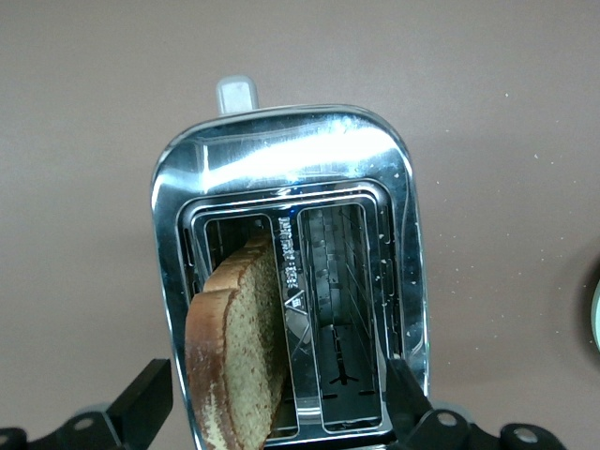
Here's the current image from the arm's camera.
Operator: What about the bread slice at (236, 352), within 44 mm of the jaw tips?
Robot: yes
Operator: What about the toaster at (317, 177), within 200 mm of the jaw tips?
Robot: yes
